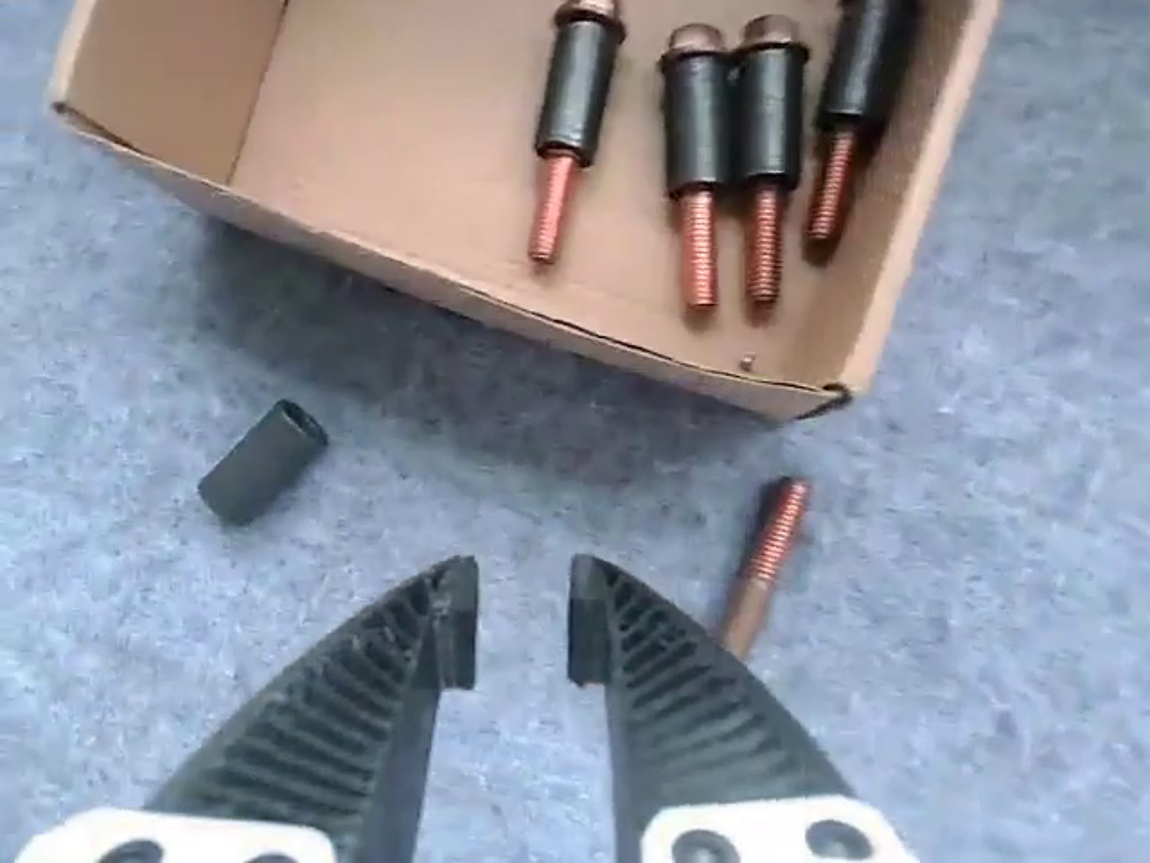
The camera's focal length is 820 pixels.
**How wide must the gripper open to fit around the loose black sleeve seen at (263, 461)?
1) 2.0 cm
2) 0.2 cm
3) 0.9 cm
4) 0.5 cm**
1

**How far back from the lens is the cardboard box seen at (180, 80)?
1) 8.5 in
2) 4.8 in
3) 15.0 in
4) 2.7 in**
1

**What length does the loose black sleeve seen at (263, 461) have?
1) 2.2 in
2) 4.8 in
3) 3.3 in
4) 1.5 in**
4

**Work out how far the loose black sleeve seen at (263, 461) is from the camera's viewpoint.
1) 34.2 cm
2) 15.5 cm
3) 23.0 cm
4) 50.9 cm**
3

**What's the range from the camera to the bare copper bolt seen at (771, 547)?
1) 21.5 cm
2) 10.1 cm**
1

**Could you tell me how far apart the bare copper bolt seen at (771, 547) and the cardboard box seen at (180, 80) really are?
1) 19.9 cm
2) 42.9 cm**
1

